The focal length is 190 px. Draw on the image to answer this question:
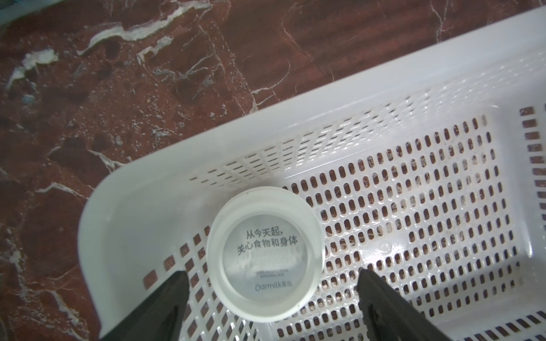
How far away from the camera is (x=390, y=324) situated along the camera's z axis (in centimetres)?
7.0

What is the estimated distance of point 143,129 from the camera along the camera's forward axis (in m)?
0.18

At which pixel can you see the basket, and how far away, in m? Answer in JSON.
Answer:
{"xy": [182, 165], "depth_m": 0.086}

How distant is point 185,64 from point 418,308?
0.32 metres

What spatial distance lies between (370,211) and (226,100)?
0.17 meters

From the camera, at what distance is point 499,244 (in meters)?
0.19

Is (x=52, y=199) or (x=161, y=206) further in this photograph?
(x=52, y=199)

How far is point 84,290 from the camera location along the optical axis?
19.6 centimetres

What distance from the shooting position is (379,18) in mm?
178

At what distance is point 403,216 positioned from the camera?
18.7 cm

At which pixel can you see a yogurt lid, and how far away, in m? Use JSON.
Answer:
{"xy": [264, 256], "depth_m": 0.100}

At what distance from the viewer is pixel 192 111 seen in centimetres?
18.3

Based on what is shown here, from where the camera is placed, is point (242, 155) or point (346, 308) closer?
point (242, 155)

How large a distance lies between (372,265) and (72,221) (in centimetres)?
30.2

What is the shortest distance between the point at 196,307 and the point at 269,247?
7.2cm

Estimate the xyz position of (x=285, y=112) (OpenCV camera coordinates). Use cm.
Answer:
(0.5, -2.3, 8.1)

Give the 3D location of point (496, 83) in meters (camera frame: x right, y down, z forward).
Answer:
(0.150, -0.054, 0.128)

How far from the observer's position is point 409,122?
0.504ft

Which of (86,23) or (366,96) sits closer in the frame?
(366,96)
